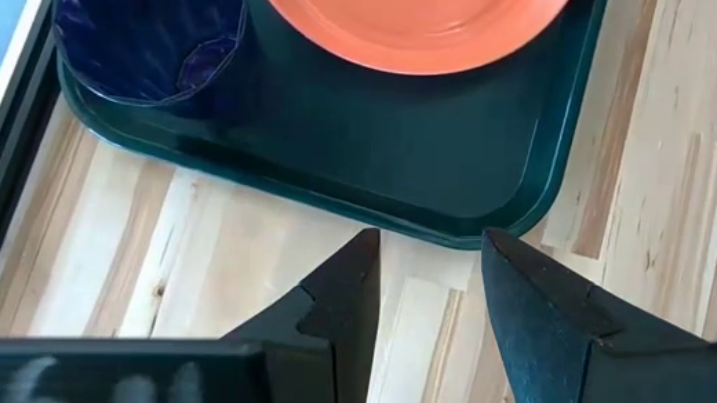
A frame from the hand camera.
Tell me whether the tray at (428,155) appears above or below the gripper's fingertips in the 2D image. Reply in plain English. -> In the 2D image, the tray at (428,155) is above the gripper's fingertips.
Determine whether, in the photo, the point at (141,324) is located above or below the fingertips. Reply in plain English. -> The point at (141,324) appears below the fingertips in the photo.
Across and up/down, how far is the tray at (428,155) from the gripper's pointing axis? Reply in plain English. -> You'd move 1.2 cm right and 4.4 cm down.
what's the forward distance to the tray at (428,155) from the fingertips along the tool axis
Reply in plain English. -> 21.2 cm forward.
